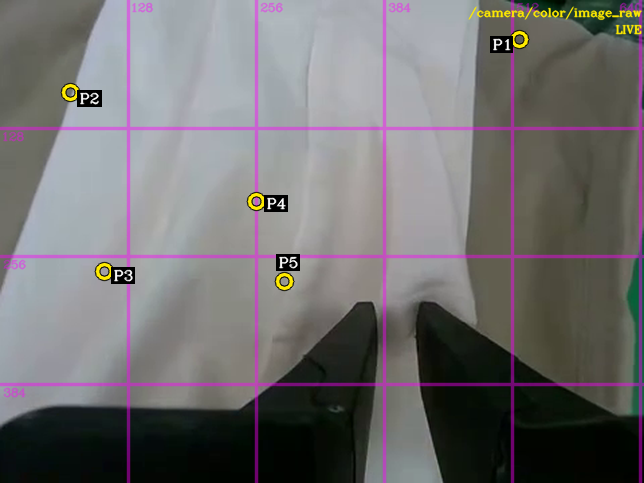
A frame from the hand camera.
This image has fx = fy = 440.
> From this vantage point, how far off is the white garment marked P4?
Approximately 134 millimetres
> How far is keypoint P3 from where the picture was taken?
Approximately 124 millimetres
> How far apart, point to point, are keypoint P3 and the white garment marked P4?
Approximately 47 millimetres
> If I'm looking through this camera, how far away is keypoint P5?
Approximately 129 millimetres
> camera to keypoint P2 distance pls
Approximately 145 millimetres
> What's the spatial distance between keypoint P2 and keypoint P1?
Approximately 162 millimetres
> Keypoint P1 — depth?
Approximately 164 millimetres
